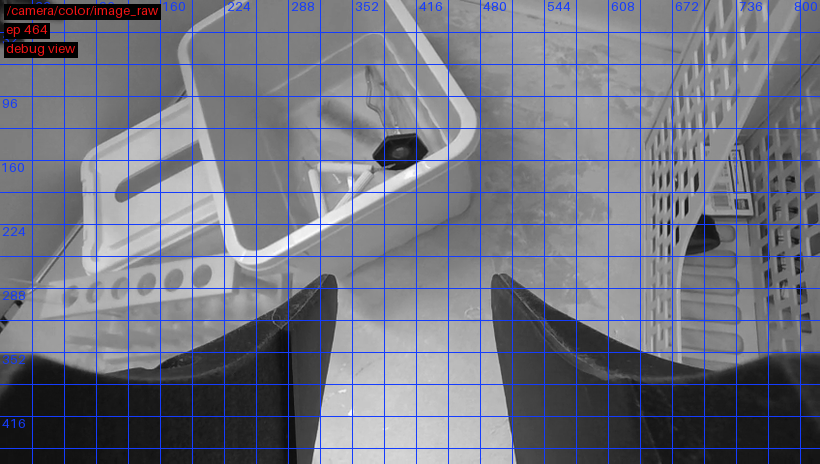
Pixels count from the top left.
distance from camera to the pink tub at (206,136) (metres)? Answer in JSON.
{"value_m": 0.365}
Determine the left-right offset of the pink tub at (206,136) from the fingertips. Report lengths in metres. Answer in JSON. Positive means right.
{"right_m": -0.183}
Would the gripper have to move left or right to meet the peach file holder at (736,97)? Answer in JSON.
{"value": "right"}
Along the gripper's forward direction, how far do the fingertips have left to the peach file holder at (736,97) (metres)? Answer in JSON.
{"value_m": 0.108}
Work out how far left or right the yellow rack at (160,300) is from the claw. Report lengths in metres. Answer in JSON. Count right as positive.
{"right_m": -0.238}
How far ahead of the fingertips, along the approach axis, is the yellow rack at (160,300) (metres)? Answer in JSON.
{"value_m": 0.116}
